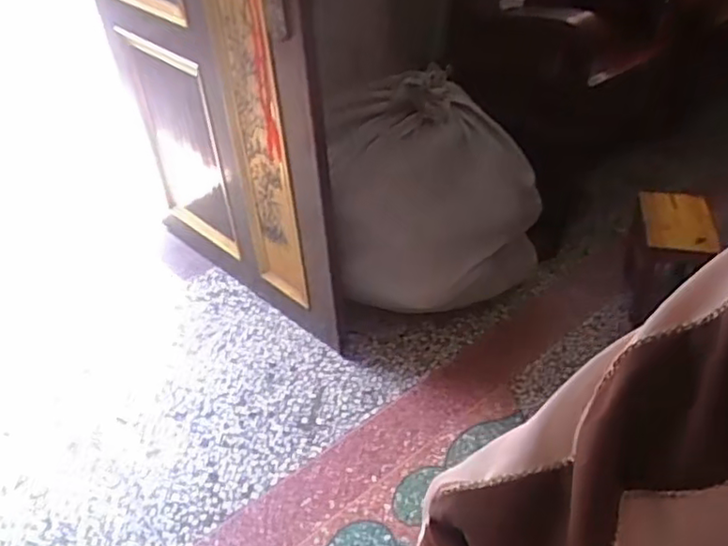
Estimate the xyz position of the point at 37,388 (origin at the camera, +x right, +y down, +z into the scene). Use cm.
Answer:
(-86.3, 30.7, 176.6)

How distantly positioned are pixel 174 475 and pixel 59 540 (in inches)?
10.02

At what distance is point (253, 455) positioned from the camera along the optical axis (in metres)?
1.54

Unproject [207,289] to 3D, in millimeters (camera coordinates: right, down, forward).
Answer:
(-478, 50, 2013)

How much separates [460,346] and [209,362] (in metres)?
0.69

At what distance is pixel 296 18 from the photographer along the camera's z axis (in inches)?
49.79

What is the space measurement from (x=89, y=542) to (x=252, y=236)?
0.84 metres

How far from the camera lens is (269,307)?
1.94 metres

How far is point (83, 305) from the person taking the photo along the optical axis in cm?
212.3

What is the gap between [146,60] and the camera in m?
1.71

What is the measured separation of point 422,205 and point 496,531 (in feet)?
4.60

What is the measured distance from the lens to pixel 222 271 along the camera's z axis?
6.719ft

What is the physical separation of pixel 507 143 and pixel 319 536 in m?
1.15

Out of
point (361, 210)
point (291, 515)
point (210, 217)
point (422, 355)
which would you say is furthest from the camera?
point (210, 217)

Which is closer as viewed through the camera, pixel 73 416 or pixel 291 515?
pixel 291 515

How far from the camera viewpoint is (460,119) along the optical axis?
1693 millimetres

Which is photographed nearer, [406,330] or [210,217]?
[406,330]

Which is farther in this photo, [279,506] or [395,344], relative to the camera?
[395,344]

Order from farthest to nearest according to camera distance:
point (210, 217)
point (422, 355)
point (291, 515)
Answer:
point (210, 217) → point (422, 355) → point (291, 515)

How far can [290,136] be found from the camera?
57.16 inches

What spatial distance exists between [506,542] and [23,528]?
148.0 cm

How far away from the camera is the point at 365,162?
1553 millimetres

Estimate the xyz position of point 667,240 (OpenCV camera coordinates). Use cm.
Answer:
(80.5, -8.6, 167.0)
